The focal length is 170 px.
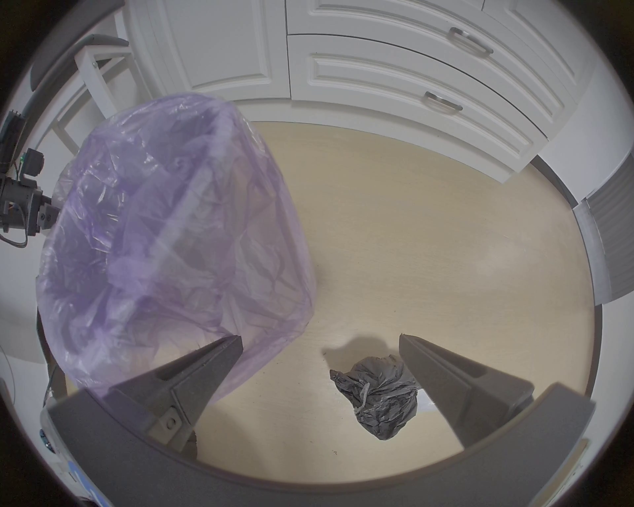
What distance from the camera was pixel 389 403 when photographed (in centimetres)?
14.3

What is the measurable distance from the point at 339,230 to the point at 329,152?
0.23m

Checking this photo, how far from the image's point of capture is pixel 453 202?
36.4cm

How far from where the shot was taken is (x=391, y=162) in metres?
0.40

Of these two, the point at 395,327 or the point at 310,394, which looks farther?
the point at 395,327

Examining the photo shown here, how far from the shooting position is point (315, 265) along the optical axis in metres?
0.30

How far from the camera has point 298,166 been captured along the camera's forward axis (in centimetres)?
38.5

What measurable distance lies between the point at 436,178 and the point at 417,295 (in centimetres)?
34.1

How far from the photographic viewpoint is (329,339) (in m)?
0.26

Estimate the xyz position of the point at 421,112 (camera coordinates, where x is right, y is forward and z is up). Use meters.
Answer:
(0.277, 0.329, 0.377)

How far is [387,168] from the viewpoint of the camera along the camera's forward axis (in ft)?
1.28

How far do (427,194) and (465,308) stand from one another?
0.27 metres

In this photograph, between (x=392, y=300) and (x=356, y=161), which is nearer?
(x=392, y=300)

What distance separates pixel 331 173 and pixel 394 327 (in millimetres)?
346

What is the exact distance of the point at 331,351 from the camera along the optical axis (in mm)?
248

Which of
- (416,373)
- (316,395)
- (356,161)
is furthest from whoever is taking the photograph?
(356,161)

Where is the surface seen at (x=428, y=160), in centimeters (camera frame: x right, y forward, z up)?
(33.1, 41.7, 28.0)

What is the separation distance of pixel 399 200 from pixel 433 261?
0.500ft

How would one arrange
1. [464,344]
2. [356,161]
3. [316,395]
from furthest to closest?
1. [356,161]
2. [464,344]
3. [316,395]

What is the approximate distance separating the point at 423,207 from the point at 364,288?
24.6 cm

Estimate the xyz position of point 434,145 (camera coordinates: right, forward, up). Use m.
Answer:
(0.365, 0.414, 0.340)

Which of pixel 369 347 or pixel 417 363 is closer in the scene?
pixel 417 363

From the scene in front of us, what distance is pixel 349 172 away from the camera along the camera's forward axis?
0.38m
